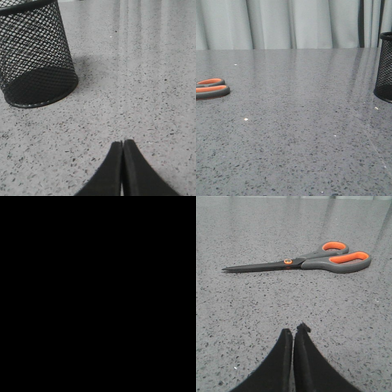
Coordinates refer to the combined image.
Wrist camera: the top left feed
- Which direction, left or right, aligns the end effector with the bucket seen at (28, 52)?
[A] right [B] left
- [B]
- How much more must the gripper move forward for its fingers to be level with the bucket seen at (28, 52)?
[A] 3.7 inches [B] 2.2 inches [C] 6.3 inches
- [A]
